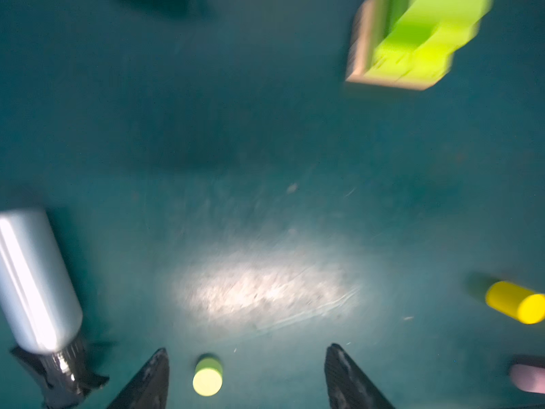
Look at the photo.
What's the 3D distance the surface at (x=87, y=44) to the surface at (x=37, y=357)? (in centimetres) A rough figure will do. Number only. 26
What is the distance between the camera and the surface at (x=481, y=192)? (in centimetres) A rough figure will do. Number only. 26
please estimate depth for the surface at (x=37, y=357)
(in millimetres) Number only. 176
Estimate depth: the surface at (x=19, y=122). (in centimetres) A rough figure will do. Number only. 18
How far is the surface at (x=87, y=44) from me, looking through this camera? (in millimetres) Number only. 181
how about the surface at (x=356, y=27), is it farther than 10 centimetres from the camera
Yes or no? yes
